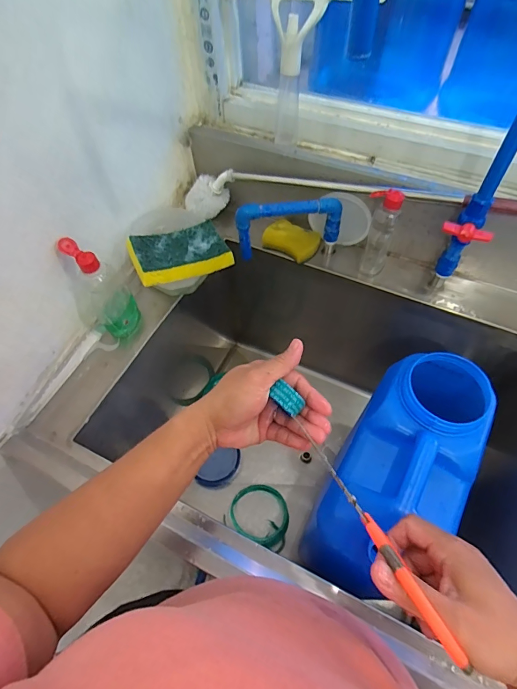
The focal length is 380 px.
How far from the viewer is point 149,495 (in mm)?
331

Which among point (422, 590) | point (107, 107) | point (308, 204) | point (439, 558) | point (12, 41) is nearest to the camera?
point (422, 590)

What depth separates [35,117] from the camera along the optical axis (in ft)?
1.453

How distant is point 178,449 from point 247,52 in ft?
2.699

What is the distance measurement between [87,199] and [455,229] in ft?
1.753

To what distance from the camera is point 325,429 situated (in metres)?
0.345

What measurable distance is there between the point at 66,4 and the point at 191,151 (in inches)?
12.26

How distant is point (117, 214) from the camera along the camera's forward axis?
0.620 m

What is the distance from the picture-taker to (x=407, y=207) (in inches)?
24.58

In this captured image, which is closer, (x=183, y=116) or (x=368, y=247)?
(x=368, y=247)

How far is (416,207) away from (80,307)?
56.7 centimetres

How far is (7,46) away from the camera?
1.277 feet

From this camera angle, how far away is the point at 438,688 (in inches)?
14.56

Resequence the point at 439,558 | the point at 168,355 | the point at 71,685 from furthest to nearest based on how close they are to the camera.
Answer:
the point at 168,355 → the point at 439,558 → the point at 71,685

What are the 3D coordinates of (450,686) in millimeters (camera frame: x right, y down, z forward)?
(189, 338, 370)

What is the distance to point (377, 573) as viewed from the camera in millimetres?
269

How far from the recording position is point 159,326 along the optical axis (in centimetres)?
64.6

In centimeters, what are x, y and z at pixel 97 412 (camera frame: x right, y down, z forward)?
(-24.4, 10.3, 57.0)

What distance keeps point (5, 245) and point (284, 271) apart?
629 millimetres

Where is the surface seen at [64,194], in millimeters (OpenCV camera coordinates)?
(-264, -205, 513)

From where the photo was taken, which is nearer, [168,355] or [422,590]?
[422,590]

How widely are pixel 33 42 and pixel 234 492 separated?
2.685ft

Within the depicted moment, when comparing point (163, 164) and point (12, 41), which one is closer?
point (12, 41)
